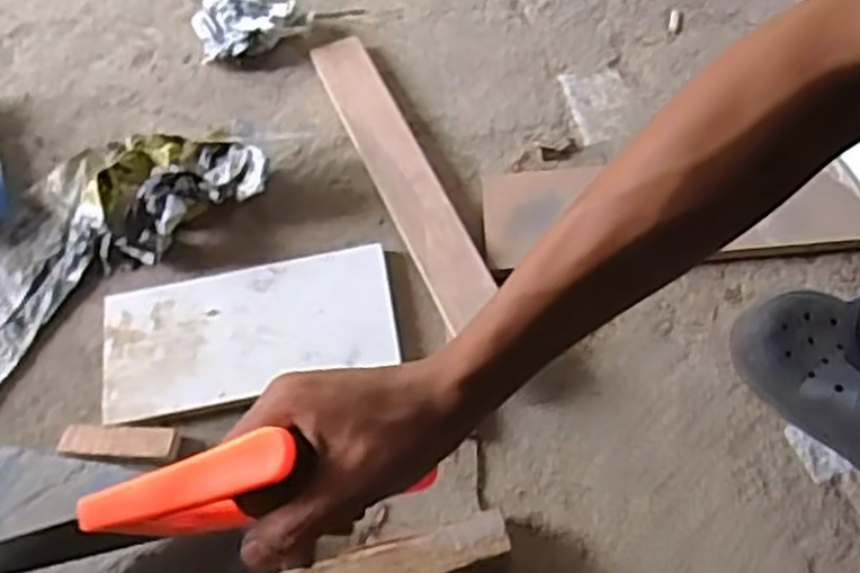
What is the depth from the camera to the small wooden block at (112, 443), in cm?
74.7
